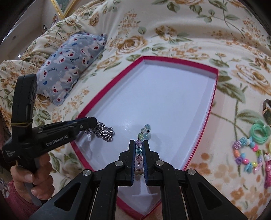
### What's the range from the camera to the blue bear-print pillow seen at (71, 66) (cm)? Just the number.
45.2

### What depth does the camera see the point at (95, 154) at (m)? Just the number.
0.170

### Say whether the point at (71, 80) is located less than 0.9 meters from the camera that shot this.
yes

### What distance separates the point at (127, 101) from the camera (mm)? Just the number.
220

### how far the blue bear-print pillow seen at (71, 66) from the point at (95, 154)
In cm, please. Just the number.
54.1

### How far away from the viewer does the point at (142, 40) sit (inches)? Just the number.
16.5

